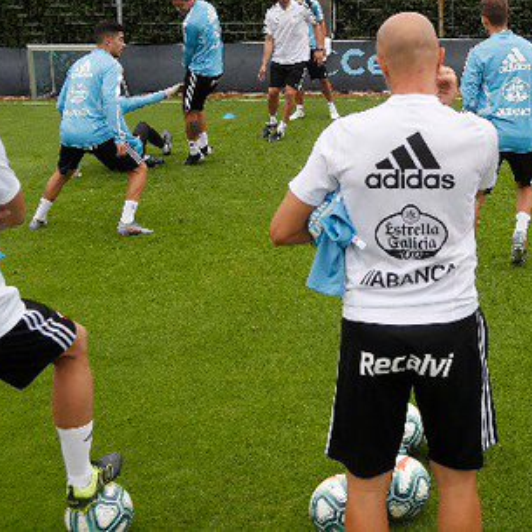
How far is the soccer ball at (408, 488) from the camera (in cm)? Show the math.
Edges: (413, 457), (398, 523)
Actual size ≈ 30.0 cm
Size in pixels = sqrt((413 - 398)^2 + (523 - 457)^2) = 68 px
Focal length ≈ 1060 px
Distance from the camera = focal length * actual size / size in pixels = 1060 * 30.0 / 68 = 467.6 cm
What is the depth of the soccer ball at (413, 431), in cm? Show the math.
Edges: (414, 404), (406, 454)
Actual size ≈ 25.1 cm
Size in pixels = sqrt((414 - 406)^2 + (454 - 404)^2) = 51 px
Distance from the camera = focal length * actual size / size in pixels = 1060 * 25.1 / 51 = 521.7 cm
